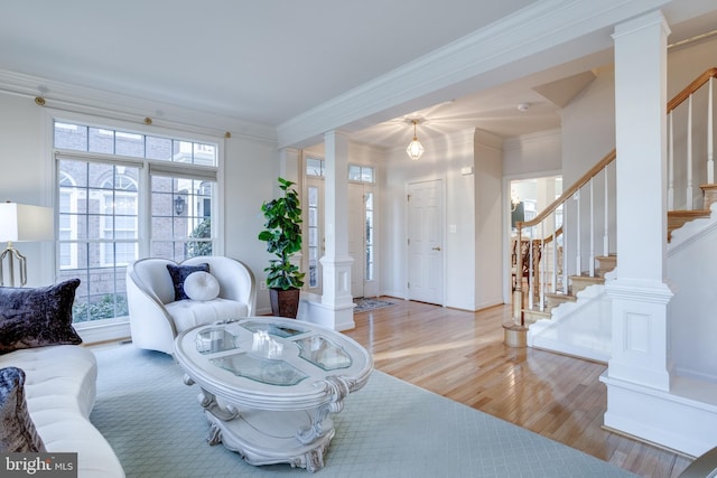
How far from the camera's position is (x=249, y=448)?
5.62ft

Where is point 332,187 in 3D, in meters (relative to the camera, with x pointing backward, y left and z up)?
(-4.21, 0.32, 0.62)

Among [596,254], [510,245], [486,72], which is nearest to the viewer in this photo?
[486,72]

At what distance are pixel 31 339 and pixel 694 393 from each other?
12.2 feet

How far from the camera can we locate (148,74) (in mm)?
3387

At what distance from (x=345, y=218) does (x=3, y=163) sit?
334 cm

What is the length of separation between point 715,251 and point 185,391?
3.97m

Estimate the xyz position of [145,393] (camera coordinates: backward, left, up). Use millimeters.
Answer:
(-2545, 1552, -1124)

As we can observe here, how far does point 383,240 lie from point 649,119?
15.7 feet

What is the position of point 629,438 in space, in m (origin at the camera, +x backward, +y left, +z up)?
(-1.97, -1.52, -1.12)

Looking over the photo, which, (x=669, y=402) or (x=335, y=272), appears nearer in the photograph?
(x=669, y=402)

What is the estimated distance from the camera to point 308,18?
97.9 inches

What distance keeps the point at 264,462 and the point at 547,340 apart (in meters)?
2.98

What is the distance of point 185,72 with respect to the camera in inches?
132

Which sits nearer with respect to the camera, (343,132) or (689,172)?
(689,172)

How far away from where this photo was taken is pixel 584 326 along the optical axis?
330 centimetres

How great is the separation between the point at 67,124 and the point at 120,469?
3.90 meters

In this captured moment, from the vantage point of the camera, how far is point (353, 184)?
609cm

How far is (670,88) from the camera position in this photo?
11.3 ft

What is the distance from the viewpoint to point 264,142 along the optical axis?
5031 millimetres

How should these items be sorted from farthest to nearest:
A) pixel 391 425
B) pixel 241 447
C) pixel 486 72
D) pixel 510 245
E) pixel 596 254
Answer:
1. pixel 510 245
2. pixel 596 254
3. pixel 486 72
4. pixel 391 425
5. pixel 241 447

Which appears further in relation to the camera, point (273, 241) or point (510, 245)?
point (510, 245)

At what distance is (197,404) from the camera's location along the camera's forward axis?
2.38 meters
